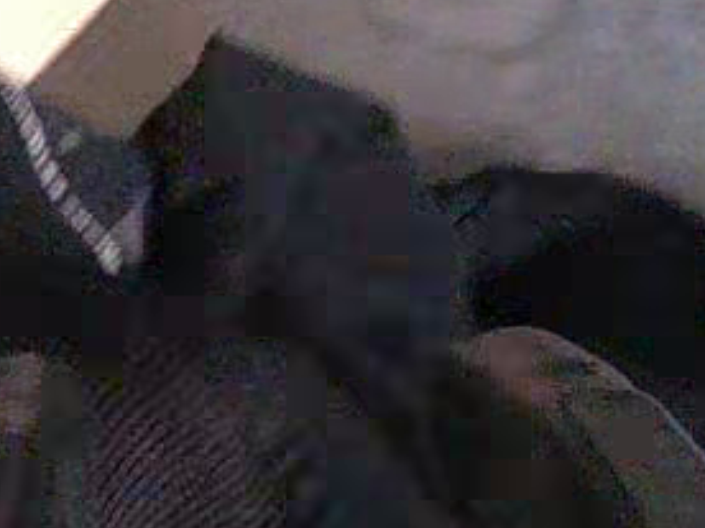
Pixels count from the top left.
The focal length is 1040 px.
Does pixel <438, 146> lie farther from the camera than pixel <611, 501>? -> Yes
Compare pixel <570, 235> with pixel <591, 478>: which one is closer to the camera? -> Pixel <591, 478>
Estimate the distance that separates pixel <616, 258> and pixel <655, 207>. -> Around 3.6cm
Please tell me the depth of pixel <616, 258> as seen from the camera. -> Around 37.1cm
